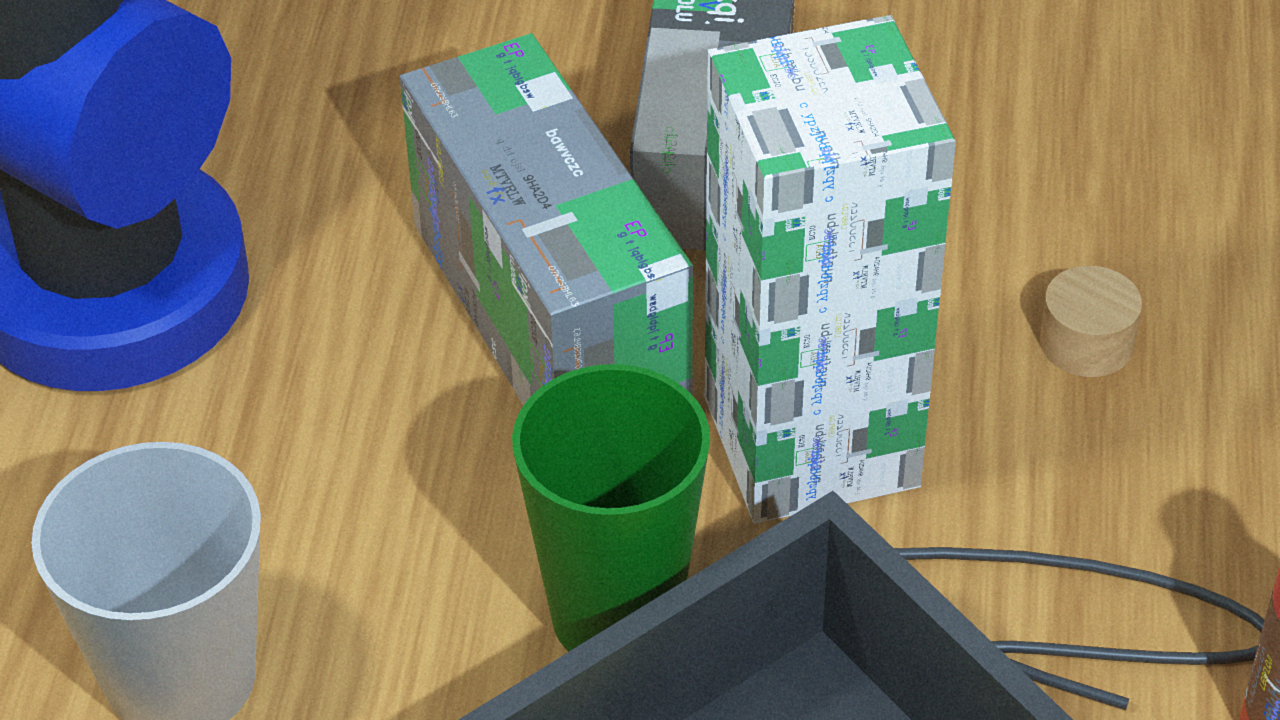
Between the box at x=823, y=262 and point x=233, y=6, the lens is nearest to the box at x=823, y=262.
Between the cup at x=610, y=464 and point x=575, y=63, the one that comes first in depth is the cup at x=610, y=464.
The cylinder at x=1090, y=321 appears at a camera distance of 46.5 inches.
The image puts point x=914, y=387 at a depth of 43.5 inches.
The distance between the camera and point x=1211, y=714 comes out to 42.4 inches.
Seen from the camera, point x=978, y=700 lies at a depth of 40.0 inches.
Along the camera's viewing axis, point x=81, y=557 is 41.7 inches out.
